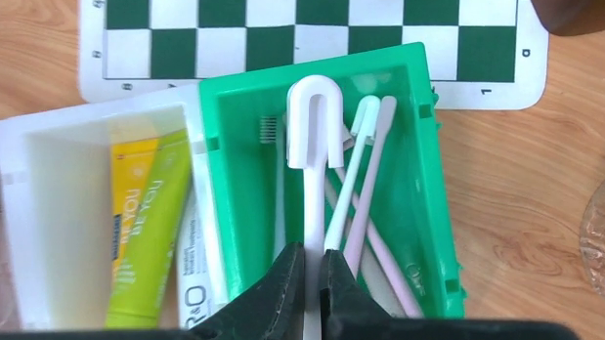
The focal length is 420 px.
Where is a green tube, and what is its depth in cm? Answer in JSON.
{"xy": [142, 275], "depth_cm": 24.7}
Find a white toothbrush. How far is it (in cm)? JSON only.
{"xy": [363, 127], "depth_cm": 26.2}
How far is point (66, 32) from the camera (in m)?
0.319
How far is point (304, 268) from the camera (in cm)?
12.1
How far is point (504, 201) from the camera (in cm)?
28.1
